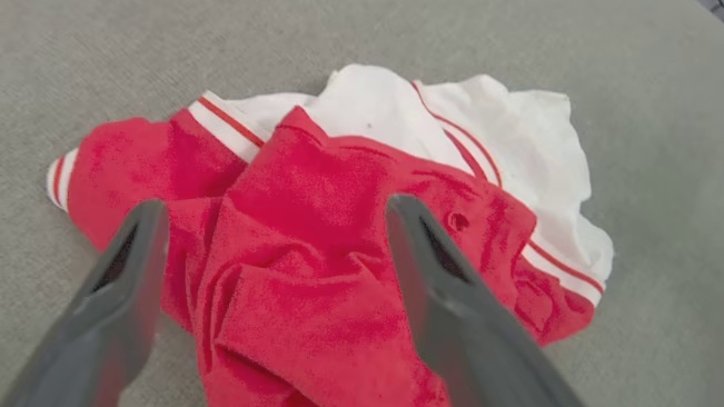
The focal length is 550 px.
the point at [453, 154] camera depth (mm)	304
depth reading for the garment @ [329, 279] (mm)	206
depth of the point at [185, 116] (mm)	255
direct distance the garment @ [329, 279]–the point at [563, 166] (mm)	185
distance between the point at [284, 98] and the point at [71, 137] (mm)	112
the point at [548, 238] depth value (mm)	312
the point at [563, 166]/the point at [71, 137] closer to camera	point at [71, 137]
